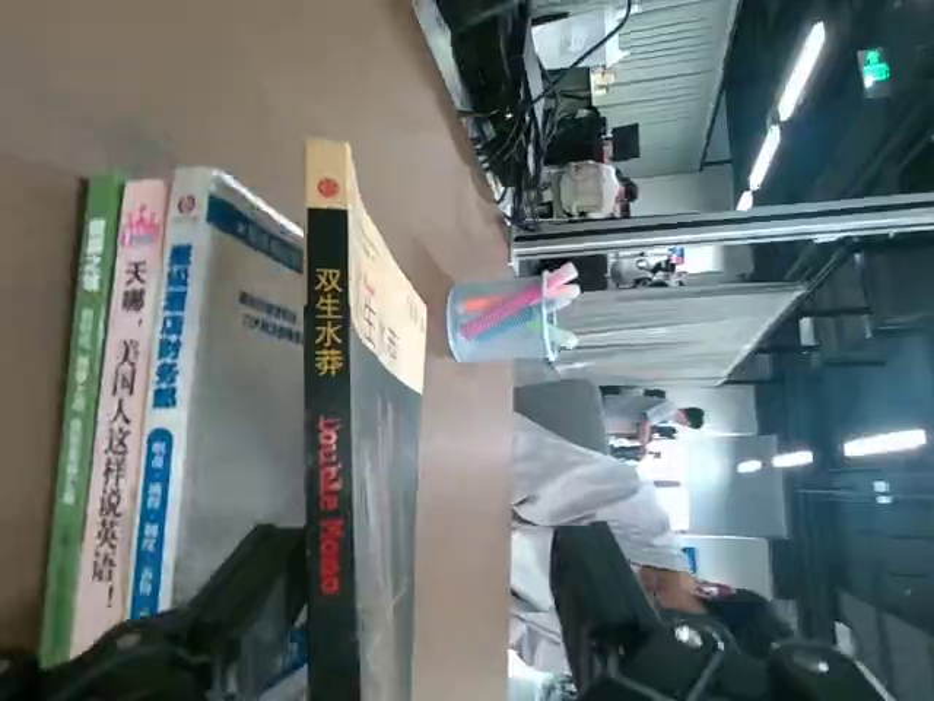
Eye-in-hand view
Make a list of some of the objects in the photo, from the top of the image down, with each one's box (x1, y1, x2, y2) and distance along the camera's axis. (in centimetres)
green exit sign: [861, 48, 892, 89]; 368.7 cm
green book: [39, 177, 123, 666]; 17.4 cm
pink book: [70, 180, 168, 657]; 15.8 cm
clear plastic cup: [447, 277, 557, 362]; 54.1 cm

